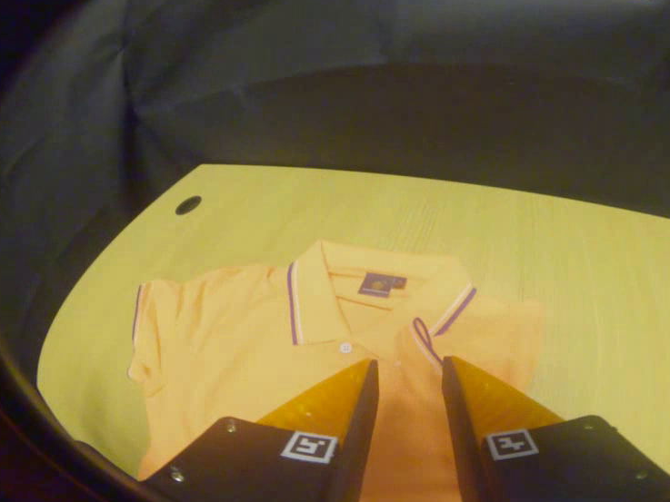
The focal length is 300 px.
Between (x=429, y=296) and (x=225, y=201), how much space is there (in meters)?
0.361

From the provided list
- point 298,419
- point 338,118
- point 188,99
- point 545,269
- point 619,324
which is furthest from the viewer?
point 188,99

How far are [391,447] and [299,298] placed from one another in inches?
6.09

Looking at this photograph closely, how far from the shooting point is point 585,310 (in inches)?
7.05

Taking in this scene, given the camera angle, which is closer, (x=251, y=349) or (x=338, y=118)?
(x=251, y=349)

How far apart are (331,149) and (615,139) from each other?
16.41 inches

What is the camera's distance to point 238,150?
54.4 centimetres

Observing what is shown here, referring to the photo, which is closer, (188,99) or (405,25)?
(405,25)

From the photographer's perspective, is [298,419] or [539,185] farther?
[539,185]

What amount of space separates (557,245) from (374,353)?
23.2cm

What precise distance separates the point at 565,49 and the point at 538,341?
1.163 feet

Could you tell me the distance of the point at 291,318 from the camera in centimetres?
24.1

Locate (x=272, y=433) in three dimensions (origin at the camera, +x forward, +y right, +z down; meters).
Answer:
(0.077, -0.025, 0.067)

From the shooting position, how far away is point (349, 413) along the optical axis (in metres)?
0.097

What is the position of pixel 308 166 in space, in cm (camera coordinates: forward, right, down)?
(48.7, -5.1, -16.3)

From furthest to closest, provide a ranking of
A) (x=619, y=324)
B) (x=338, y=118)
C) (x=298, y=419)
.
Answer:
(x=338, y=118)
(x=619, y=324)
(x=298, y=419)

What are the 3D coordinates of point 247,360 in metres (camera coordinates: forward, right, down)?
(0.218, -0.076, 0.100)

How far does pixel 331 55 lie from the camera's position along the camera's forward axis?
1.051ft

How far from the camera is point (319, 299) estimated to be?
0.247 metres

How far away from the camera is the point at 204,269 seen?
0.326m

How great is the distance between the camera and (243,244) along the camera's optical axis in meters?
0.350

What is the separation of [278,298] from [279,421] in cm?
17.4

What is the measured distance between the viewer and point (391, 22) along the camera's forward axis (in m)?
0.250
